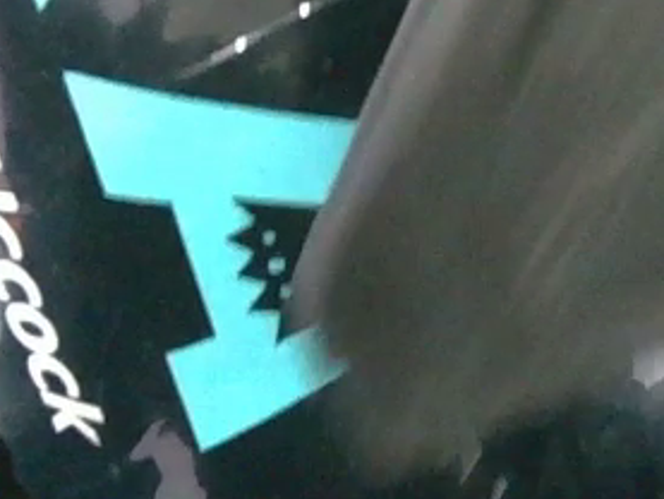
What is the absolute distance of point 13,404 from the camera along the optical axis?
88 mm

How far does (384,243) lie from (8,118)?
27mm

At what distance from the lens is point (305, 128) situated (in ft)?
0.229

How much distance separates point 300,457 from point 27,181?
0.029 meters

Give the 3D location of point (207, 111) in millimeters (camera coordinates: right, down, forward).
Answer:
(-8, -9, 69)

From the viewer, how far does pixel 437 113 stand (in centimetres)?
7.1

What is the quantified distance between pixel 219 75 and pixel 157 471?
33mm

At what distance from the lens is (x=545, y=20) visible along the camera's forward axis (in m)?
0.069

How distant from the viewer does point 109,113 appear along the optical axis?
7.0 centimetres

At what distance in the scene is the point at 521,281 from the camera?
7.9cm

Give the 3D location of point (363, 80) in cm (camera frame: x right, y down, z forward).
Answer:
(0.2, -1.1, 6.9)

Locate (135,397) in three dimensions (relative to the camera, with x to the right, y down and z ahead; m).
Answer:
(-0.015, 0.011, 0.081)

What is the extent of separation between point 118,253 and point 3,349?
0.016 metres

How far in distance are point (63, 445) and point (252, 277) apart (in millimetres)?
24

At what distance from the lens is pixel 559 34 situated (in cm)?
7.0

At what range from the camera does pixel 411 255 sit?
7.5 centimetres

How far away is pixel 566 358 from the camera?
0.273 feet
